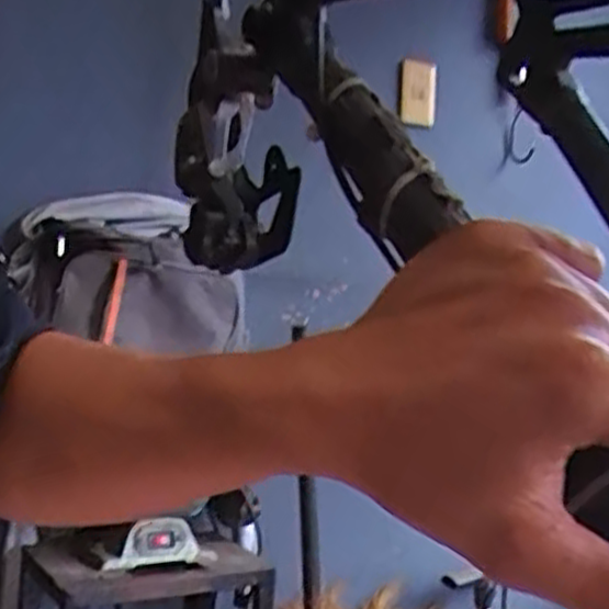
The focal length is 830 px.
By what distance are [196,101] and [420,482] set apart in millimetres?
243

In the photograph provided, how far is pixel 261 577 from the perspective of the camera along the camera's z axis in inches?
45.45

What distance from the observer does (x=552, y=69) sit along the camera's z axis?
1.489ft

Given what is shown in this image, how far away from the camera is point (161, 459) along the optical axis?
0.304 metres

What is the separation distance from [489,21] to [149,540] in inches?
41.64

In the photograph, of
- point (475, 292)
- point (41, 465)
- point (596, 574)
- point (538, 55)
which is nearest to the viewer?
point (596, 574)

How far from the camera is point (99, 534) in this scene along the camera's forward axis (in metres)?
1.150

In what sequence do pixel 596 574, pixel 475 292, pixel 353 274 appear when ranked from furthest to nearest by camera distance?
pixel 353 274 > pixel 475 292 > pixel 596 574

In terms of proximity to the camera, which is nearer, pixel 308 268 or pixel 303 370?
pixel 303 370

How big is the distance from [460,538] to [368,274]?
1.104m

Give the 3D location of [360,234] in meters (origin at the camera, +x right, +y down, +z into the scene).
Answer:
(0.088, -0.110, 1.296)

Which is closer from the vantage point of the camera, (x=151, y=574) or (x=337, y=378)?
(x=337, y=378)

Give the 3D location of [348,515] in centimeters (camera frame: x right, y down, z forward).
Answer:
(8.0, 38.5, 150.4)

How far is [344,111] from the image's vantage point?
33.5cm

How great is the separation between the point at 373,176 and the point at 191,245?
13.5 centimetres

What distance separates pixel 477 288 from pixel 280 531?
3.693ft

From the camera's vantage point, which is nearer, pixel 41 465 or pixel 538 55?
pixel 41 465

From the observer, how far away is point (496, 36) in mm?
1474

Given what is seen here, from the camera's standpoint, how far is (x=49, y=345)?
1.271 ft

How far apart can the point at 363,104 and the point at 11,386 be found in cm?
20.4

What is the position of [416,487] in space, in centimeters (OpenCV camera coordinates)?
(3.4, 5.5, 24.8)

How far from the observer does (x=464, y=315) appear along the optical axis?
250 millimetres

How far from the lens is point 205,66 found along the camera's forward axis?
1.339 ft
